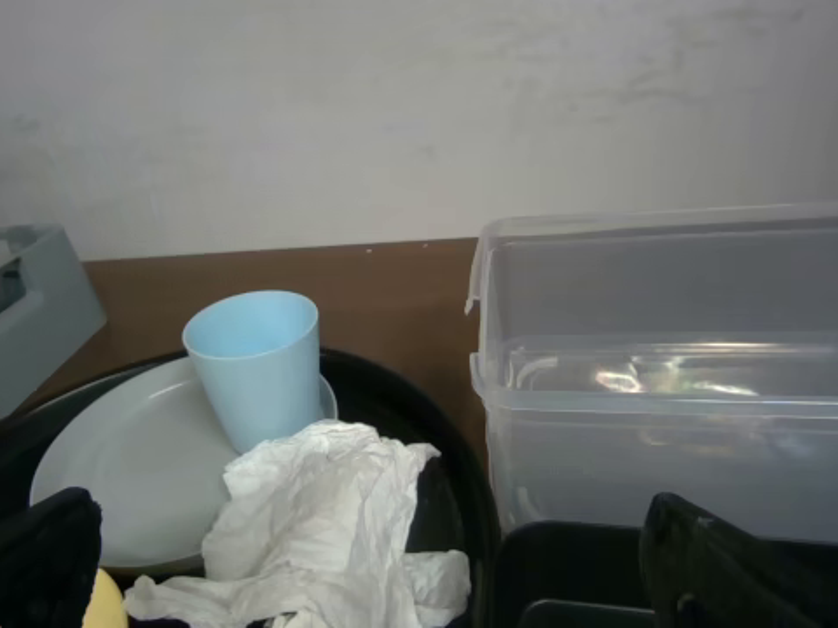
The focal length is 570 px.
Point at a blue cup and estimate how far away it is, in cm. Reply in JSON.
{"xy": [250, 337], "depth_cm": 34.6}
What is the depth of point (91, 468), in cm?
36.5
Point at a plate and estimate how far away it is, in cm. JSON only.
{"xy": [140, 450], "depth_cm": 37.5}
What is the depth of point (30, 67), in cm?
60.5
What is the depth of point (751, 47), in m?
0.48
